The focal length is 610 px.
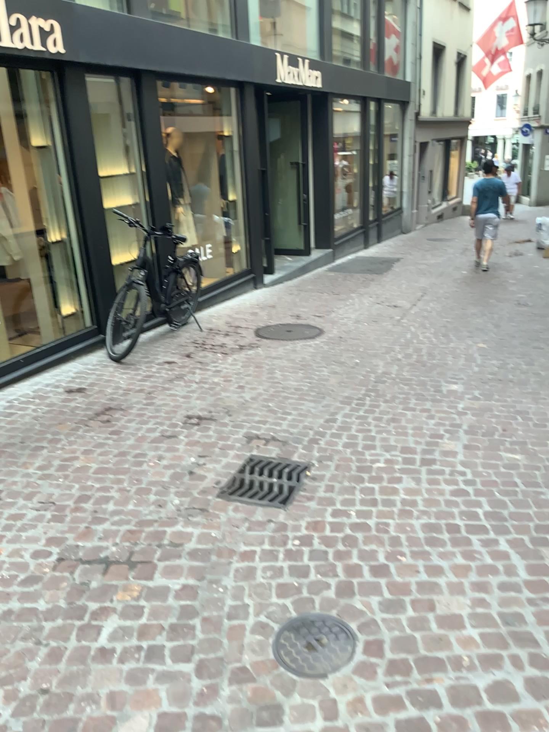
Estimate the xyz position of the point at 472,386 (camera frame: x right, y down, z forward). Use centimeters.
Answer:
(144, 20, 442)

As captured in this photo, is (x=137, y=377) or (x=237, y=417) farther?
(x=137, y=377)

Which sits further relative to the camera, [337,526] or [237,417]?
[237,417]

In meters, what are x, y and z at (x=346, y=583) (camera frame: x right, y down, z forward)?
(0.28, 0.88, 2.38)

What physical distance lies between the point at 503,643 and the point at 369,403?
7.42 feet

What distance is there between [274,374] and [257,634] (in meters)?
2.80

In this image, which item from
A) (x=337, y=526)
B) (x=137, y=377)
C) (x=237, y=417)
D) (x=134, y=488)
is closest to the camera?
(x=337, y=526)

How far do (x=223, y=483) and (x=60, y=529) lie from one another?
84 cm

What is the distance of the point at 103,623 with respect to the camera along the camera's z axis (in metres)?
2.23

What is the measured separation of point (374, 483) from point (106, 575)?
139 cm

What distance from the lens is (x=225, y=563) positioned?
2.55 metres

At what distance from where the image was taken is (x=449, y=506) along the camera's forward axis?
2.88 meters

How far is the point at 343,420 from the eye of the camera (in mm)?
3957

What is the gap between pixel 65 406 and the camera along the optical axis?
14.1 ft

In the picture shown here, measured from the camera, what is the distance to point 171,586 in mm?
2424

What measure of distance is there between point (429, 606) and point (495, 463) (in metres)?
1.25

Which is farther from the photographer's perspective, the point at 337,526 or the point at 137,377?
the point at 137,377

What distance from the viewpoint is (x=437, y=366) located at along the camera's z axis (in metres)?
4.87

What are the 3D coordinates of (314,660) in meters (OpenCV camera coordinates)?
(0.14, 1.00, 2.02)

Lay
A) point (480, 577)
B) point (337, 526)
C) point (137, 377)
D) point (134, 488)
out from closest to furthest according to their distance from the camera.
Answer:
point (480, 577), point (337, 526), point (134, 488), point (137, 377)

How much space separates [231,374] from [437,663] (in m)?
3.12

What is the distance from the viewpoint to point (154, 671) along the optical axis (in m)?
2.01

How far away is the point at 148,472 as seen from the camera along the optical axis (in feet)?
11.0
